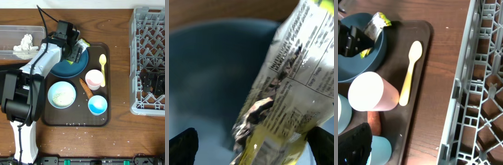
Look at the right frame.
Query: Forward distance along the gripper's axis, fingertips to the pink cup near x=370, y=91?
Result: 7.0 inches
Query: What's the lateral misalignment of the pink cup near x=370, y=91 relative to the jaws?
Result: 5.3 inches left
